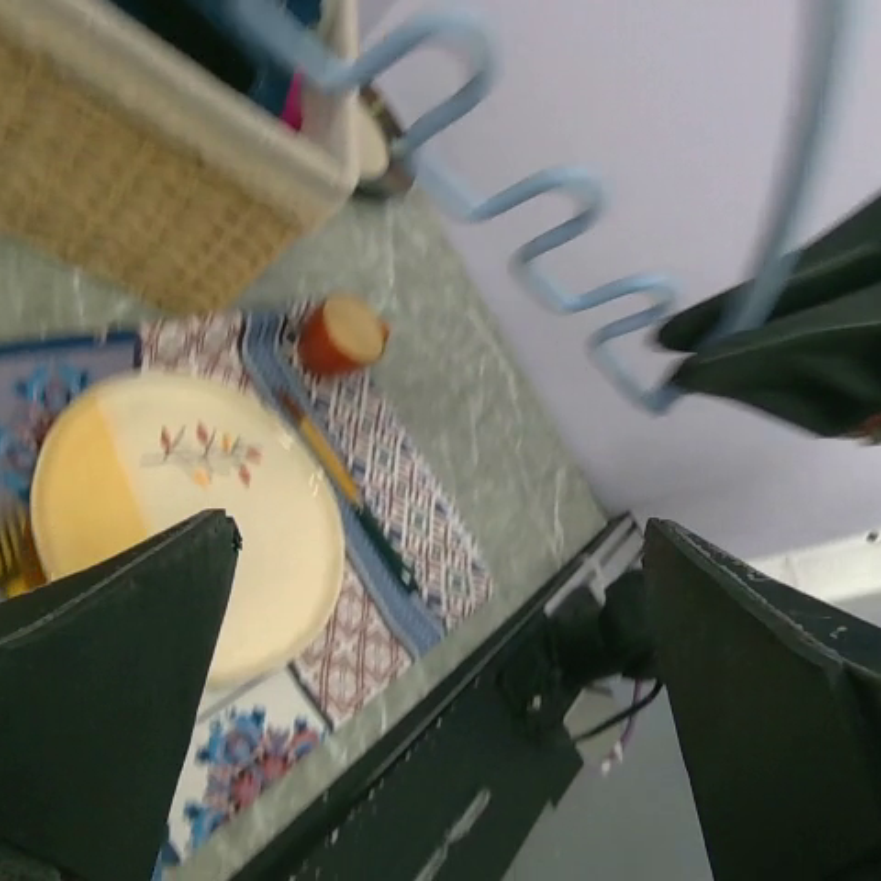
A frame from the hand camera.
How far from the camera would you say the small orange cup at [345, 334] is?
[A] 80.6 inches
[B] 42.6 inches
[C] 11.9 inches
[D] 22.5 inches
[D] 22.5 inches
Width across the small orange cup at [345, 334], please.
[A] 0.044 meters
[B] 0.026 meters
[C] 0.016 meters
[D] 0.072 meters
[D] 0.072 meters
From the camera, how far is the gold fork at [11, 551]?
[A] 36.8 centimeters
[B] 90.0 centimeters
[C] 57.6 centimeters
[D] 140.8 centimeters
[A] 36.8 centimeters
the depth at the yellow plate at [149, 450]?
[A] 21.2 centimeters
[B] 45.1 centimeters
[B] 45.1 centimeters
